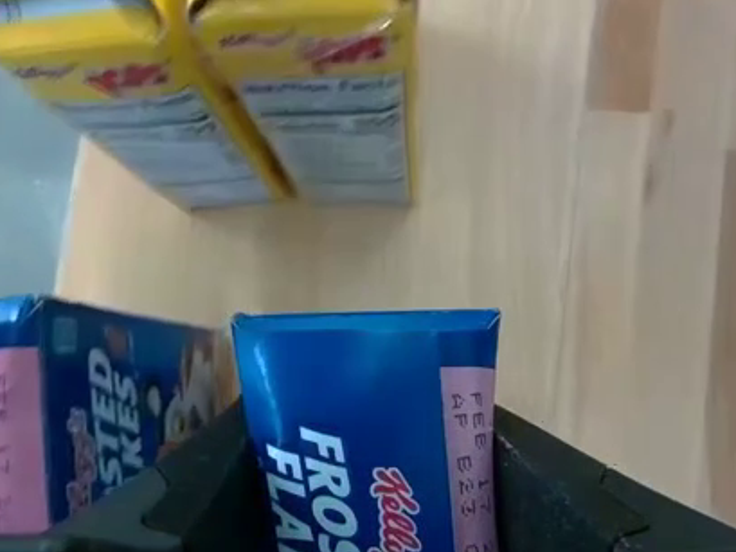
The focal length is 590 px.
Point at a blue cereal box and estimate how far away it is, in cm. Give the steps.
Location: (369, 383)
Edge pixels: (262, 478), (491, 474)
Size in pixels = sqrt((491 - 262)^2 + (478 - 474)^2) = 229 px
Real size: about 3.2 cm
Distance from the camera = focal length * real size / size in pixels = 590 * 3.2 / 229 = 8.2 cm
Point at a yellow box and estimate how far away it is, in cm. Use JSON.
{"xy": [98, 51], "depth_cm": 11.1}
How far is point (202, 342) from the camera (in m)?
0.178
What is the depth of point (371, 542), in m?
0.079
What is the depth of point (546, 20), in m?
0.214
